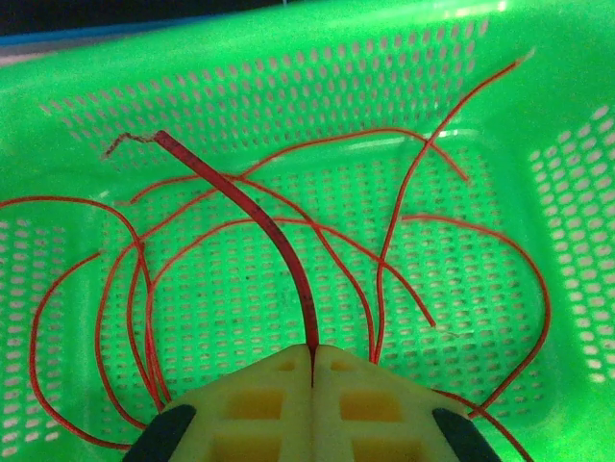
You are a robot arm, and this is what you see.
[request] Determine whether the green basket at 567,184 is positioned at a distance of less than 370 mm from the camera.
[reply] Yes
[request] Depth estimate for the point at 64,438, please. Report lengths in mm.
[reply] 224 mm
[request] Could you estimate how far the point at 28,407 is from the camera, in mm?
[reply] 214 mm
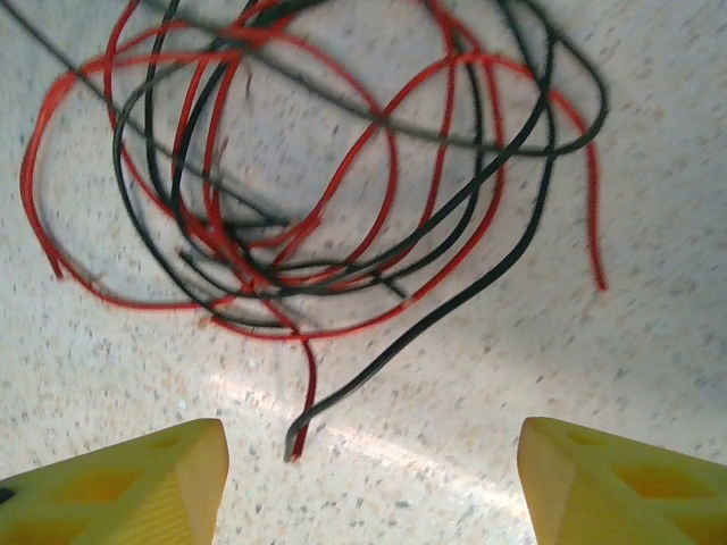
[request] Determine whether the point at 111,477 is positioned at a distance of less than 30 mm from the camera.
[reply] No
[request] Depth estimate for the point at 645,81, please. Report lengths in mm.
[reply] 159 mm
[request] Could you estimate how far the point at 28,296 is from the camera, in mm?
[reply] 225 mm
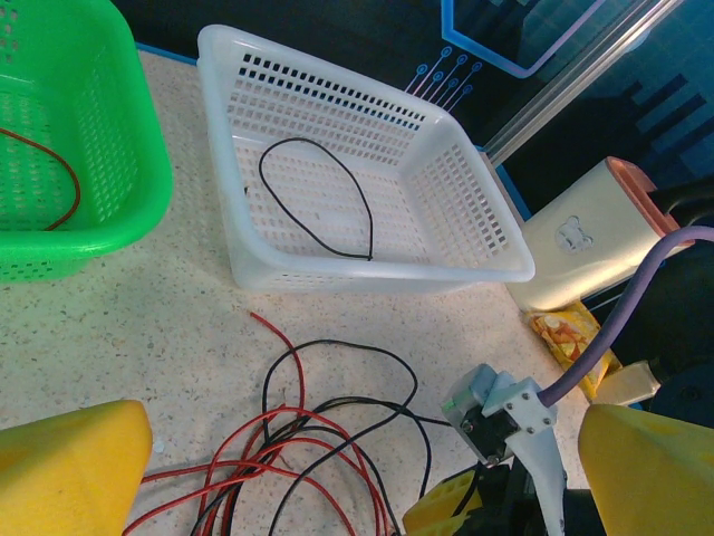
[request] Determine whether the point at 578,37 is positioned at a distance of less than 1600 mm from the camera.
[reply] Yes
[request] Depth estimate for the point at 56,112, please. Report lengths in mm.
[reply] 362 mm
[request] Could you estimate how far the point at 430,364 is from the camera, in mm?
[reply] 461 mm
